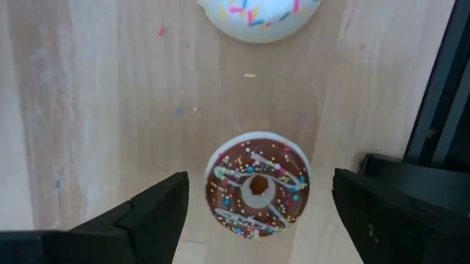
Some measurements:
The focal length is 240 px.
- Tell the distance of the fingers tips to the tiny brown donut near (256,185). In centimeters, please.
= 0.5
